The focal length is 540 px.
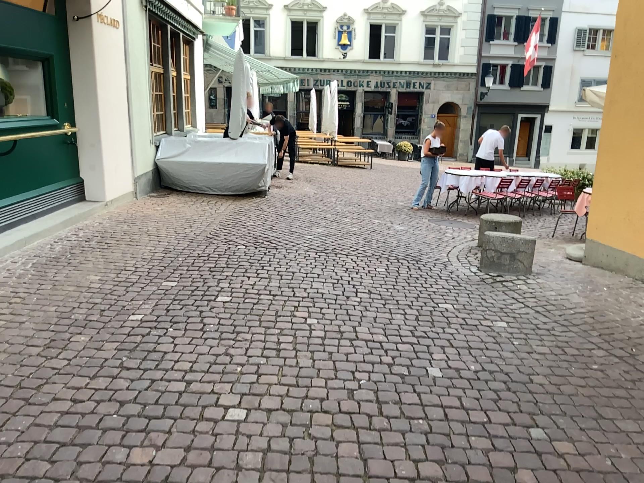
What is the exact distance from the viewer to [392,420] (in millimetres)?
2484

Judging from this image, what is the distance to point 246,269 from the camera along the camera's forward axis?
15.6ft

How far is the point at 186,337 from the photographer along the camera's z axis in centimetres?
327

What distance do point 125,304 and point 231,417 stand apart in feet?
5.44

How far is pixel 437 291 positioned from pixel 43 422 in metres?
3.05

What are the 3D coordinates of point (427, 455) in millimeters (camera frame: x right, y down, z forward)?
(464, 893, 2240)

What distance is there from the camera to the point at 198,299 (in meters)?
3.94

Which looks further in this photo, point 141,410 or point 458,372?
point 458,372

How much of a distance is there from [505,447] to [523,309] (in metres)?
1.97

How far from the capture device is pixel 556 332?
3.67 metres

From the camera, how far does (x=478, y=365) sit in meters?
3.09

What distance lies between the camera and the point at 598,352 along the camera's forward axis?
3.38 m

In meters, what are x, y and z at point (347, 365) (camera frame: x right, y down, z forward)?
(0.17, 0.69, 3.02)

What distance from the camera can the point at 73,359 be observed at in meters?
2.91

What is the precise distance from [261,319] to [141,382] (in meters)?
1.07

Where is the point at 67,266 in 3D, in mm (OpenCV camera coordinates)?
(-2094, 210, 4508)

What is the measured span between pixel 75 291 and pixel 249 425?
2.18 meters

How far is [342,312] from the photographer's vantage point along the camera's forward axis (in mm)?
3840

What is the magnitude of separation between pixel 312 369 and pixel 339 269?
204cm
